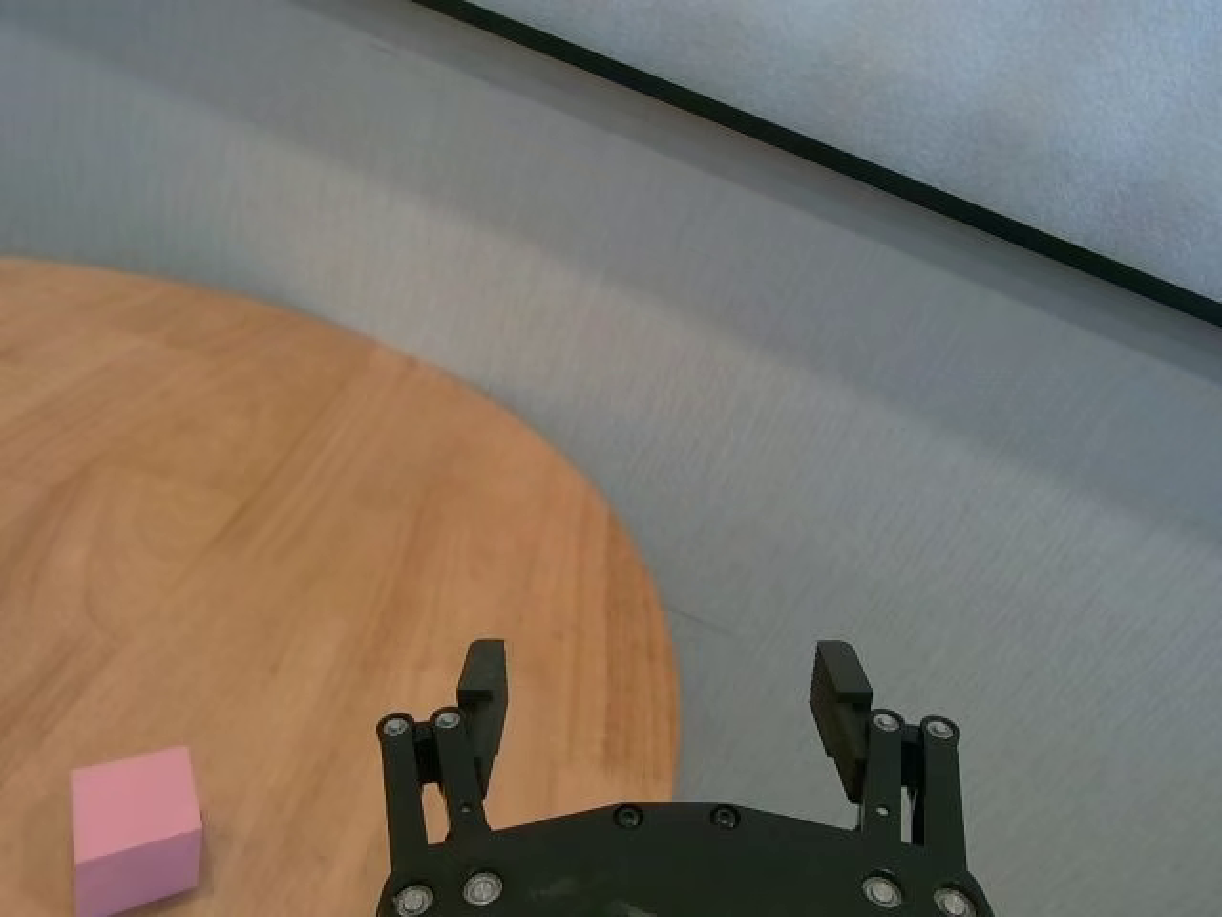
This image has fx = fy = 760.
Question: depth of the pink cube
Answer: Close to 20.8 cm.

